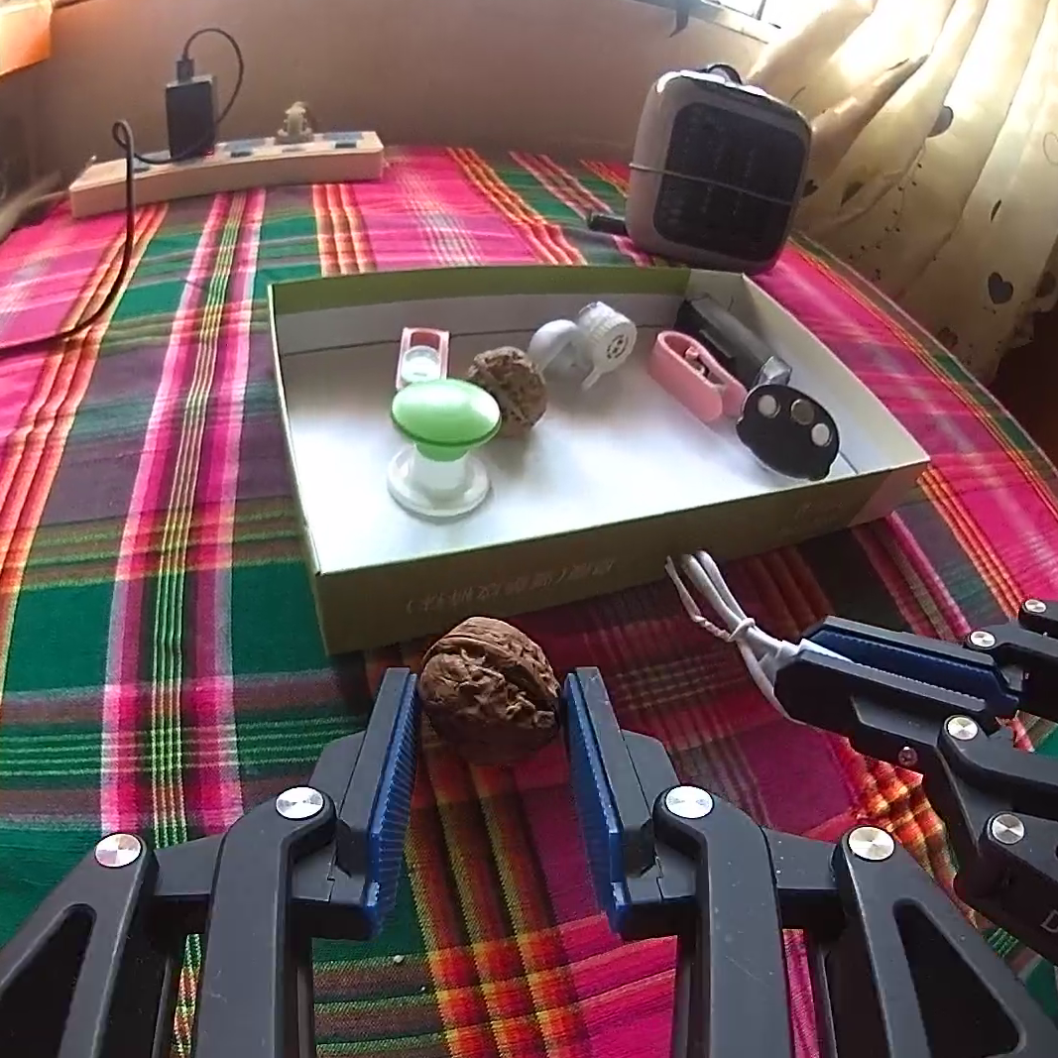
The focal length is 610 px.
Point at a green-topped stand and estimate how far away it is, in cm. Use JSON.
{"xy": [437, 476], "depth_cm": 19.2}
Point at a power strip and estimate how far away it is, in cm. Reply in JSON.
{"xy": [332, 158], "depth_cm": 39.2}
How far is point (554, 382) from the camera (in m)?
0.25
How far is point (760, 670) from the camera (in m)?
0.14
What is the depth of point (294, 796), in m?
0.08
